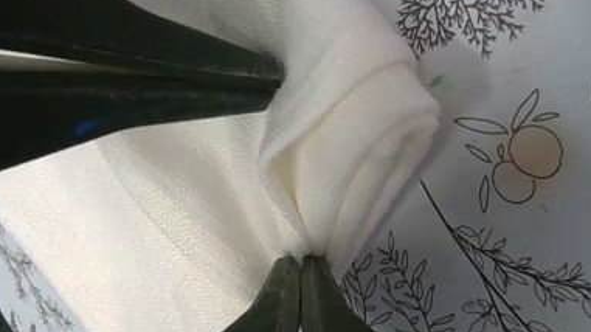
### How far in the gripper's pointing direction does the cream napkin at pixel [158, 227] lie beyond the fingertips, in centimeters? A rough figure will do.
2

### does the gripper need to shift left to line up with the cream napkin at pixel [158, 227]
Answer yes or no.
yes

